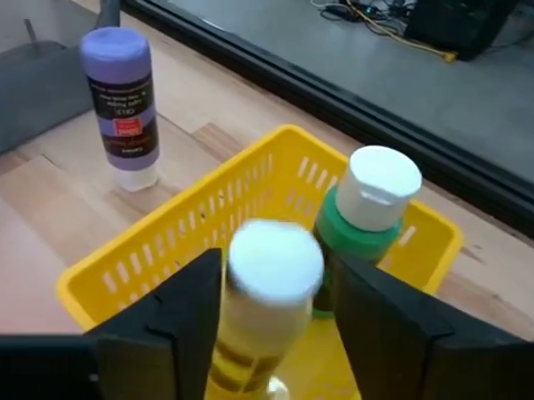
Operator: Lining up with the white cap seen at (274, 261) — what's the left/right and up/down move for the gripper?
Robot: left: 0.002 m, then up: 0.003 m
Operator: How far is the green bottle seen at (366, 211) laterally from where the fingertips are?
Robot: right: 0.036 m
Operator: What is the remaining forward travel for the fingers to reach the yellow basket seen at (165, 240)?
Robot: 0.060 m
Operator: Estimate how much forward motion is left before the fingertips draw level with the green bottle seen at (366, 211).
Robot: 0.029 m
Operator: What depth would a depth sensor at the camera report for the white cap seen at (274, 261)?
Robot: 0.104 m
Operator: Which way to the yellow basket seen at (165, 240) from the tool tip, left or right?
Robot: left
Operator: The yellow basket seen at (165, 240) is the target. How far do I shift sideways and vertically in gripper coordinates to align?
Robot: left: 0.048 m, then down: 0.023 m
